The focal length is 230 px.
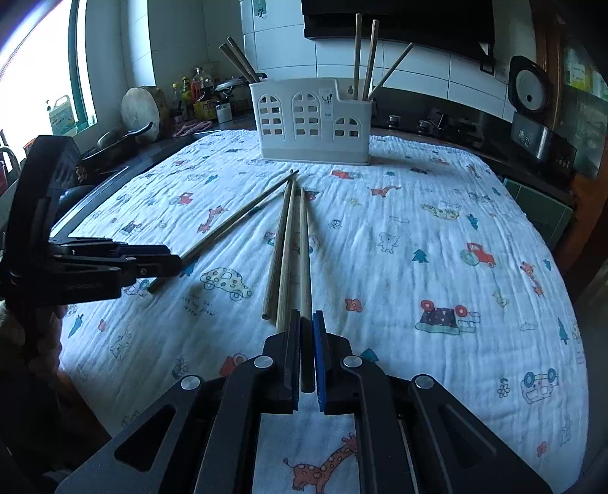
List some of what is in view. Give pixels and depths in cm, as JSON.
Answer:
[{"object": "round chopping board", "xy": [144, 110], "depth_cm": 67.5}]

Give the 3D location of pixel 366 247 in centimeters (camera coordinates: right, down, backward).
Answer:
(5.7, -1.0, -20.6)

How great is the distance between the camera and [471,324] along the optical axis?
13.9 centimetres

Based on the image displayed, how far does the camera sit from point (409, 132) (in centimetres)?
60.7

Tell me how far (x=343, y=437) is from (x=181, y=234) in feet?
0.822

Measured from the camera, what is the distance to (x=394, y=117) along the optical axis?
0.649 metres

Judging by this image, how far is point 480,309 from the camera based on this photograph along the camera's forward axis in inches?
5.77

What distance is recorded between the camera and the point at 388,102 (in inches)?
35.04

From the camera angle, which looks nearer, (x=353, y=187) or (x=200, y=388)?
(x=200, y=388)

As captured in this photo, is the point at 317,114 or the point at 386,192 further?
the point at 317,114

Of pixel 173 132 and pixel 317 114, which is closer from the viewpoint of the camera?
pixel 317 114

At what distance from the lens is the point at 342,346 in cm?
9.3

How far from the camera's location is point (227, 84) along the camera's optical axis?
2.801 ft

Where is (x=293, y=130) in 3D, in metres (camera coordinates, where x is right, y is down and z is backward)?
(-0.016, -0.206, -0.336)

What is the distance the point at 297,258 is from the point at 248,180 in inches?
7.29

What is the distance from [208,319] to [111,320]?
0.109 meters

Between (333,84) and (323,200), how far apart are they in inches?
7.16

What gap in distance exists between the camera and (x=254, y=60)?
91.7 cm
